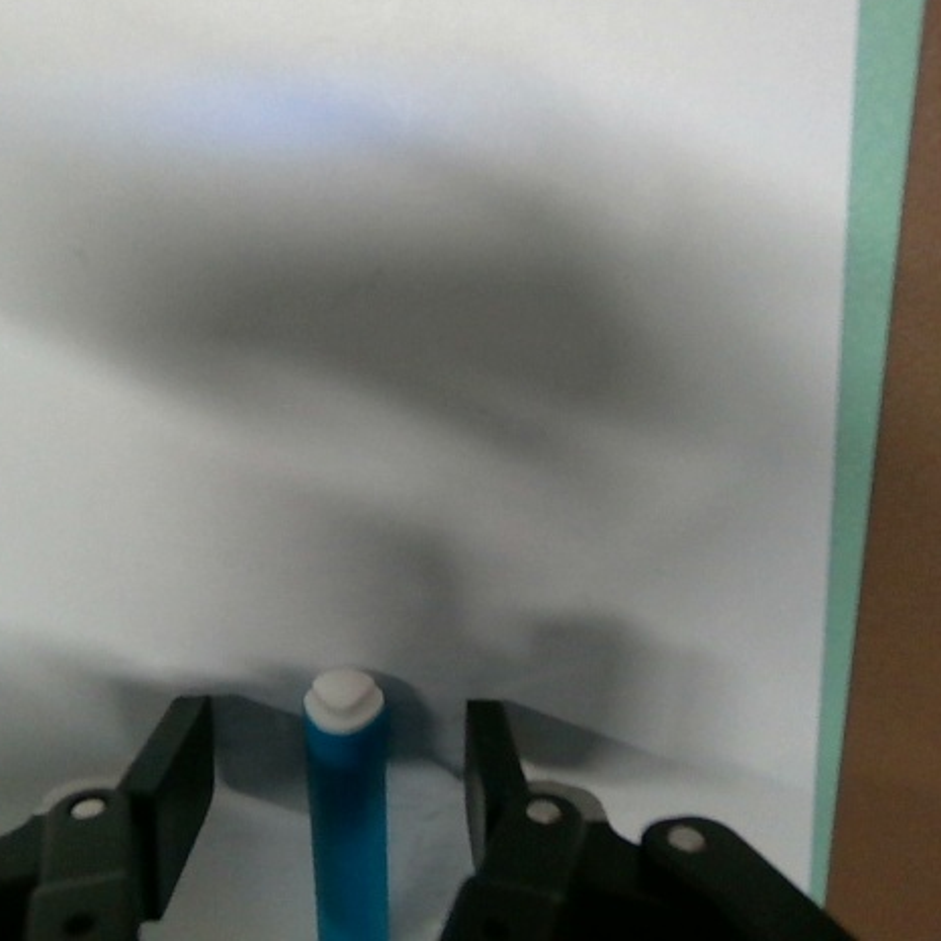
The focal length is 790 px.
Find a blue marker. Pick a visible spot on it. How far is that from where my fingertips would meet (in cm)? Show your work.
Where the fingertips would meet: at (343, 744), depth: about 16.4 cm
Blue marker: at (347, 822), depth: about 15.0 cm
Forward = object depth - fingertip depth = 15.0 - 16.4 = -1.4 cm
Right of the fingertips: about 0.1 cm
Down from the fingertips: about 1.0 cm
Total distance = sqrt(forward^2 + right^2 + down^2) = sqrt((-1.4)^2 + 0.1^2 + 1.0^2) = 1.7 cm
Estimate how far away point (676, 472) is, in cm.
13.8
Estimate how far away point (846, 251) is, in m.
0.125
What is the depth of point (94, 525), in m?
0.150
